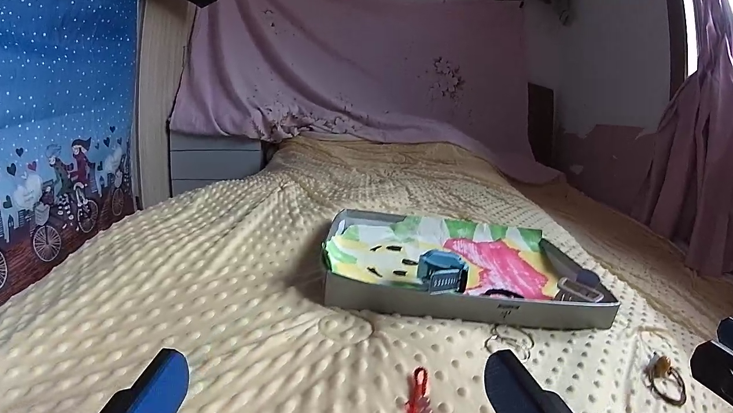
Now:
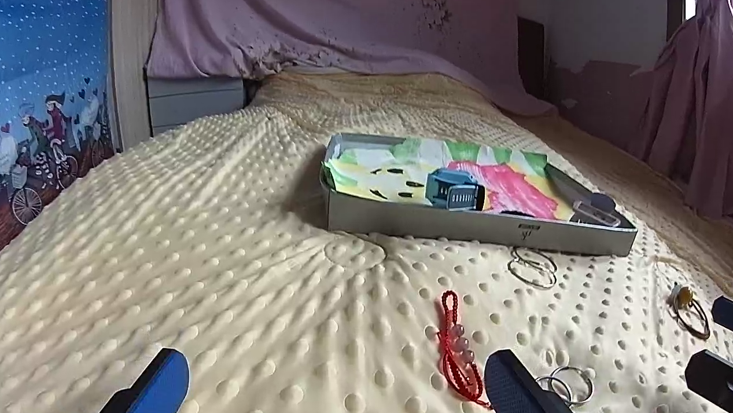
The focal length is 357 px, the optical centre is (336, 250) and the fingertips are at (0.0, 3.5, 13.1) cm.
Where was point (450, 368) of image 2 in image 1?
out of view
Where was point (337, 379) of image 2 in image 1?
out of view
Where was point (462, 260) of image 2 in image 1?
[440, 338]
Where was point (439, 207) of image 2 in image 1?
[425, 289]
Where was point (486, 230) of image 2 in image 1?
[467, 310]
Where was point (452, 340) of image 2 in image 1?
[418, 410]
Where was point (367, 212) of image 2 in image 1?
[358, 293]
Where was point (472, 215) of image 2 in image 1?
[454, 297]
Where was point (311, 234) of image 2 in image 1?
[308, 309]
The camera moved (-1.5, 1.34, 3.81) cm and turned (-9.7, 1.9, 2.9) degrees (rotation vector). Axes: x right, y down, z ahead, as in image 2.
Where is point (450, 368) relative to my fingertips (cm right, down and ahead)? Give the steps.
Same point in image 1: out of view, so can't triangulate
Depth ≈ 17.9 cm
Right of the camera ≈ 6.1 cm
Down from the camera ≈ 6.3 cm
Offset = (right, down, depth) − fingertips = (6.1, 6.3, 17.9) − (0.0, 3.5, 13.1) = (6.1, 2.8, 4.8) cm
Between the fingers? no
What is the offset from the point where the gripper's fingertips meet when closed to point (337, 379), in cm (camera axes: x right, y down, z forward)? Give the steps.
Same point in image 1: out of view, so can't triangulate
Depth ≈ 16.8 cm
Right of the camera ≈ 0.0 cm
Down from the camera ≈ 6.3 cm
Offset = (right, down, depth) − fingertips = (0.0, 6.3, 16.8) − (0.0, 3.5, 13.1) = (0.0, 2.8, 3.7) cm
Between the fingers? no
